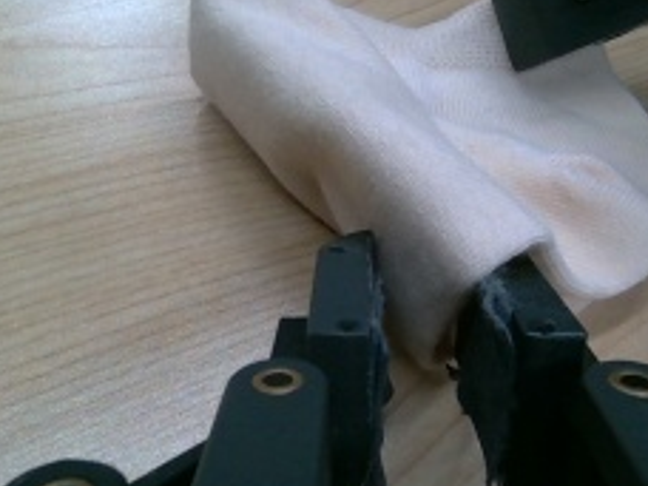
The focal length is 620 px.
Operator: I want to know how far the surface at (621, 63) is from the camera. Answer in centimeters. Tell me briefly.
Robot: About 16.8 cm from the camera.
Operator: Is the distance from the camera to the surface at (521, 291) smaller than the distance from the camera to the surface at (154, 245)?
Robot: Yes
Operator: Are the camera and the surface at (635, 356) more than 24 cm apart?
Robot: No
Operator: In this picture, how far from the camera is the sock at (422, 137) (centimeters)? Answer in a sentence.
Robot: That's 9.5 cm.
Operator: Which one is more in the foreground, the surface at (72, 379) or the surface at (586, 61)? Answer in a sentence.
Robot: The nearer one is the surface at (72, 379).
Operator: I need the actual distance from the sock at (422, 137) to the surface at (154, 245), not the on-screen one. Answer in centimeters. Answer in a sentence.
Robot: It's about 5.3 cm.
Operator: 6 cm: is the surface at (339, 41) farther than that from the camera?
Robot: Yes
